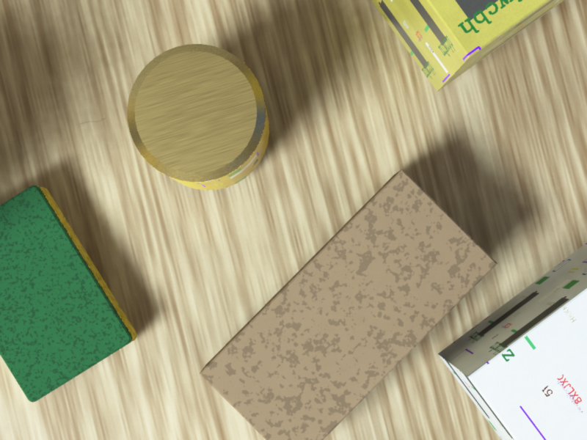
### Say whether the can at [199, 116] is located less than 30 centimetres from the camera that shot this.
No

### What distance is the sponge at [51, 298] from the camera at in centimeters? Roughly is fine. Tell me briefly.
Close to 86 centimetres.

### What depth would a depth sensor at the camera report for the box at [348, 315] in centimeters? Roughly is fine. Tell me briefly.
Estimated at 82 centimetres.

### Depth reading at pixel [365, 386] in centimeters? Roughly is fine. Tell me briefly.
Maybe 82 centimetres.

